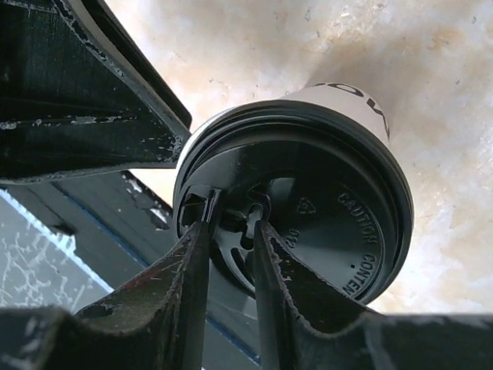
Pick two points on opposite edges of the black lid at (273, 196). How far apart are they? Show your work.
Real size: about 8.2 cm
Endpoints: (175, 190), (411, 205)
Size in the image = sqrt((411 - 175)^2 + (205 - 190)^2) = 236 px
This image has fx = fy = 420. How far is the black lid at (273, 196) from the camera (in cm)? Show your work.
Depth = focal length * real size / size in the image = 420 * 8.2 / 236 = 14.6 cm
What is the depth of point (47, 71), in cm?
12.8
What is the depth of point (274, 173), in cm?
13.7
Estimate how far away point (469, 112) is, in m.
0.218
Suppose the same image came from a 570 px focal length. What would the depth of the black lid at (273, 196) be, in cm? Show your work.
Depth = focal length * real size / size in the image = 570 * 8.2 / 236 = 19.8 cm
